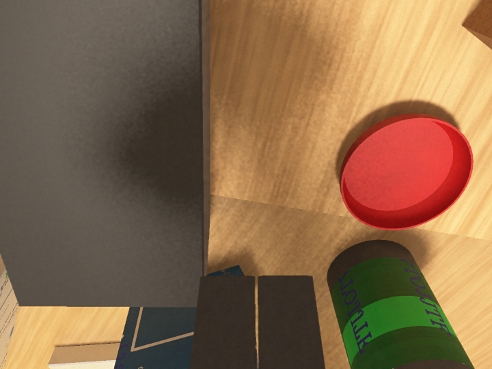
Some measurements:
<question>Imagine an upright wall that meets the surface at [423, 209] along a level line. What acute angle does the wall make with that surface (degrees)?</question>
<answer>21 degrees</answer>
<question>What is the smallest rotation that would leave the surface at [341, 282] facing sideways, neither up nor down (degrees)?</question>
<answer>0 degrees</answer>
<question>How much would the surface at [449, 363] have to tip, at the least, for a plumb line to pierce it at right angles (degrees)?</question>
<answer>89 degrees</answer>
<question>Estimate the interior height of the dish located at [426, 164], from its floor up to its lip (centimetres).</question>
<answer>1.1 cm</answer>
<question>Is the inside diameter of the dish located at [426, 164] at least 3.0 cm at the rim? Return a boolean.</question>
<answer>true</answer>
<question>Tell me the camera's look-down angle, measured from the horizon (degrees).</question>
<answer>58 degrees</answer>
